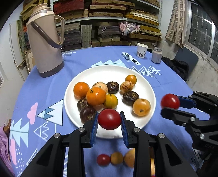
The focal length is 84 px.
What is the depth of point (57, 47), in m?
0.286
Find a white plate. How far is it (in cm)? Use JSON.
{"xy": [146, 87], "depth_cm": 25.2}
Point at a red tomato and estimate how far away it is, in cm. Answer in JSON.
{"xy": [109, 119], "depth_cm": 10.1}
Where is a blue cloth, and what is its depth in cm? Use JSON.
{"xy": [41, 95], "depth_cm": 24.8}
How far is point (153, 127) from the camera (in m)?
0.188
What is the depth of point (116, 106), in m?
0.206
